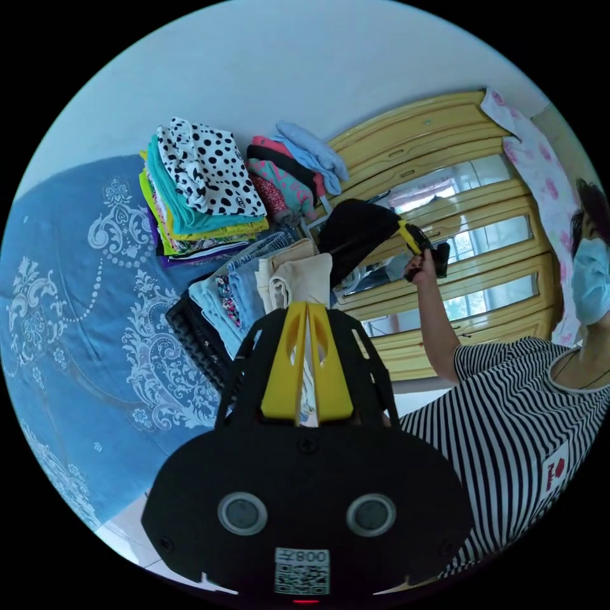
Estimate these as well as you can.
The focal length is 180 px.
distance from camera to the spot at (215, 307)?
15.3 in

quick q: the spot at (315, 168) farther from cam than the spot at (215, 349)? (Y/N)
Y

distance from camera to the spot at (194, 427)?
21.3 in

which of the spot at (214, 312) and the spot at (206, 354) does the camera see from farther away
The spot at (206, 354)

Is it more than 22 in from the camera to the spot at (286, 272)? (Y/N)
N

